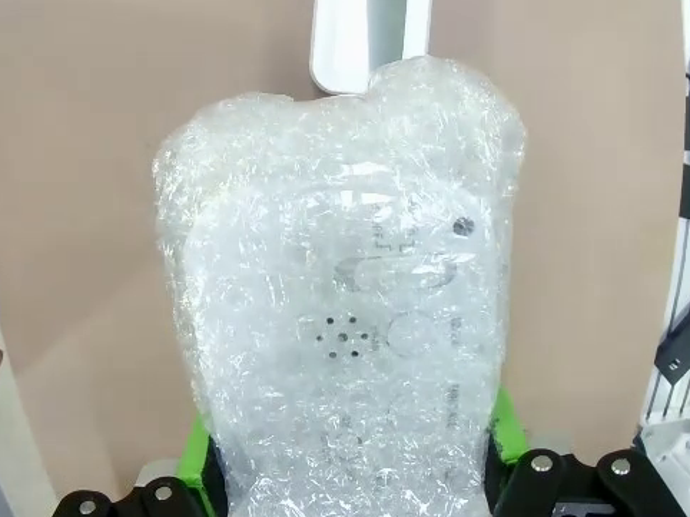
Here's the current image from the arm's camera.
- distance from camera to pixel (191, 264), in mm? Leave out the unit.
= 106
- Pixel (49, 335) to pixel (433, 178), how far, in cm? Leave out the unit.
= 42.5
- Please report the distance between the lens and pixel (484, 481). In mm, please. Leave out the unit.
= 120
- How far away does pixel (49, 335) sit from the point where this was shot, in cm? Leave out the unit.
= 40.9
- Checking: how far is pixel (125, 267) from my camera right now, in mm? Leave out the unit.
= 388
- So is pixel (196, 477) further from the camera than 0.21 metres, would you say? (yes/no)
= No.
